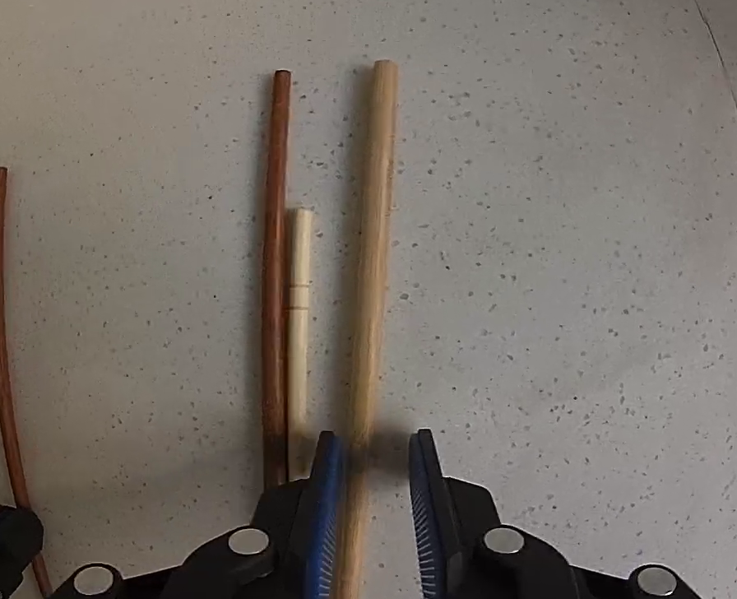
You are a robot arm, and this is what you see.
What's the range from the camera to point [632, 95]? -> 12.0 cm.
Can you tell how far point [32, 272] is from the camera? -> 14.9 cm.
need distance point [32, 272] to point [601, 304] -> 18.0 cm.
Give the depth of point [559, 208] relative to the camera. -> 12.3 cm.
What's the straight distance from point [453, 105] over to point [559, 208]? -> 3.9 cm.
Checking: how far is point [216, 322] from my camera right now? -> 13.7 cm.
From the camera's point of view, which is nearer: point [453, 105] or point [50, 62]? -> Point [453, 105].
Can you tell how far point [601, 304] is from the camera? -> 12.1 cm.
